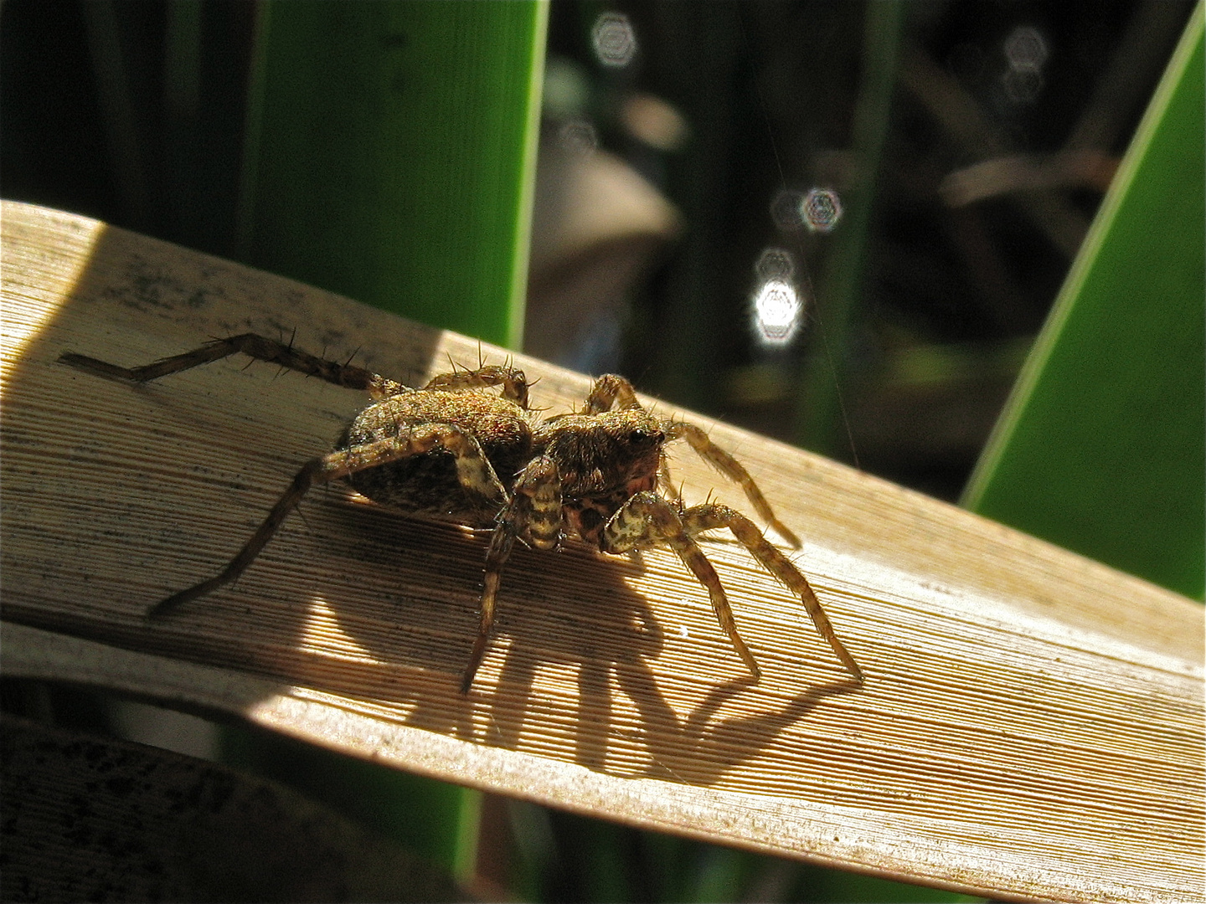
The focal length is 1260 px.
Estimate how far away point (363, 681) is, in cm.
3.8
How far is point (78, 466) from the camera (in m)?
0.040
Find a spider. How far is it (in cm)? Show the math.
Pixel: (512, 471)
Edge pixels: (65, 363), (795, 544)
Apparent size = √((795 − 65)² + (544 − 363)²) = 752 px
Real size ≈ 2.8 cm
Depth = focal length × real size / apparent size = 1260 × 2.8 / 752 = 4.7 cm
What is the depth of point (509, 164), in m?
0.048
